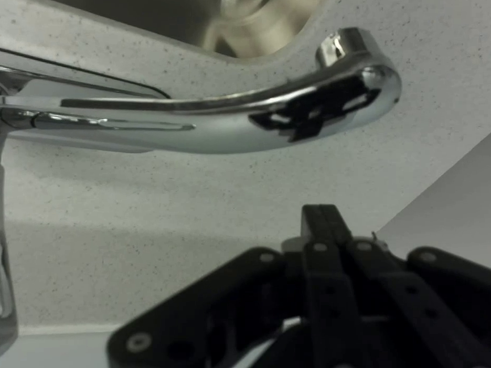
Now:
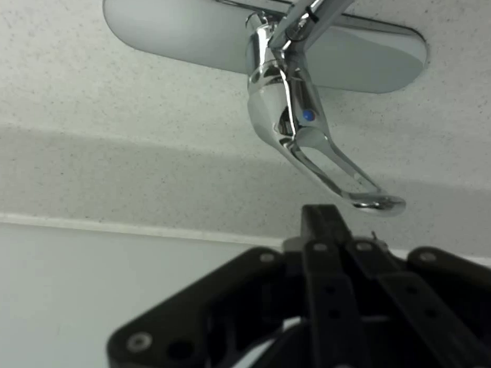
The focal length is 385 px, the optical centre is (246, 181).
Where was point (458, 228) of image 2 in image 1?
hidden
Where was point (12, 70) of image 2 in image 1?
out of view
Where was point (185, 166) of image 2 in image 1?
out of view
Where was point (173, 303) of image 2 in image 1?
on the gripper
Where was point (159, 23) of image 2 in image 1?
out of view
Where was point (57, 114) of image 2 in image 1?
out of view
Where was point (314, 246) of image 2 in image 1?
on the gripper
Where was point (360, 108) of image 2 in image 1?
[123, 166]
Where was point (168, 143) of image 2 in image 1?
out of view
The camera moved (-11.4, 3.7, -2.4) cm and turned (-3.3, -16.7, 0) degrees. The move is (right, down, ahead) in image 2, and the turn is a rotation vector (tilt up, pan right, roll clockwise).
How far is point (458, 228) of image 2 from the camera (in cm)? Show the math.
In image 1: hidden, so can't triangulate
Estimated depth ≈ 41.6 cm
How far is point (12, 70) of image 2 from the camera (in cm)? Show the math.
In image 1: out of view, so can't triangulate
Estimated depth ≈ 32.6 cm
